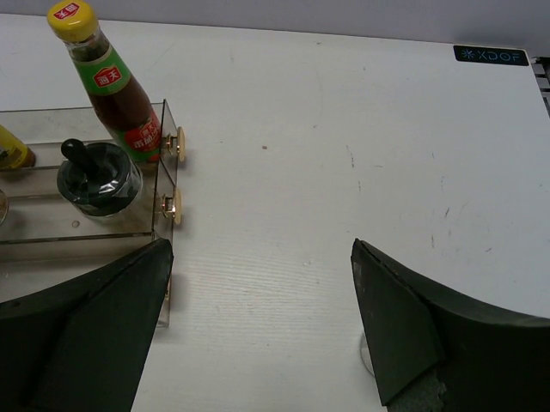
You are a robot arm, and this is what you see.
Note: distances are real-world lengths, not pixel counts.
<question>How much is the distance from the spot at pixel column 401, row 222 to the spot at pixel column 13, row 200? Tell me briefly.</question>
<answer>Somewhere around 0.454 m.</answer>
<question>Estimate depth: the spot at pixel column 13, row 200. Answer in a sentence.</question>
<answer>That's 0.389 m.</answer>
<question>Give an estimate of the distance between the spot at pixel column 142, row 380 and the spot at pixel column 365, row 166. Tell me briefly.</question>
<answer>Roughly 0.338 m.</answer>
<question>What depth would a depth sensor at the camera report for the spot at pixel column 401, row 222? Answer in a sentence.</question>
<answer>That's 0.388 m.</answer>
